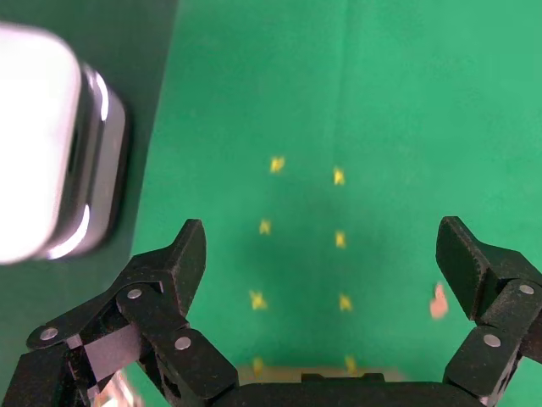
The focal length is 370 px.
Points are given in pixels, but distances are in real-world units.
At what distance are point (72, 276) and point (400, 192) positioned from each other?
32.5cm

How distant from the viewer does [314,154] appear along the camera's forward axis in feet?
1.186

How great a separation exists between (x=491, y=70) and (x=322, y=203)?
0.224 metres

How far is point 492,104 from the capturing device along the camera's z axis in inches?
14.17

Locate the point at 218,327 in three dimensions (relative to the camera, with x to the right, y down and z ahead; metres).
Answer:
(-0.048, 0.117, 0.350)

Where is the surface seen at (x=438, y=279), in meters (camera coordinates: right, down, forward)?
(0.163, 0.074, 0.346)

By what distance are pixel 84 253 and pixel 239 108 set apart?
0.669ft

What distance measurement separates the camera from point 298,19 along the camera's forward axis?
0.374 m

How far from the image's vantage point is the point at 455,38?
0.368m

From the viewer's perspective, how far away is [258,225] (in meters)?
0.357

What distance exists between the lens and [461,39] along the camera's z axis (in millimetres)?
367

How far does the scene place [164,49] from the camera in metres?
0.379

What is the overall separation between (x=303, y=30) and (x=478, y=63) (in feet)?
0.599

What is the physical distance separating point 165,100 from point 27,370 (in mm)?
325

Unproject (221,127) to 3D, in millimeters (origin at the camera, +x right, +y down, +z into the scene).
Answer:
(-48, -74, 368)

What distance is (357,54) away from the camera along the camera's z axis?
0.369m

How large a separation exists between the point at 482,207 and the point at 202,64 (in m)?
0.312

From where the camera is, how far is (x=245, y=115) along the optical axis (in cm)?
36.8
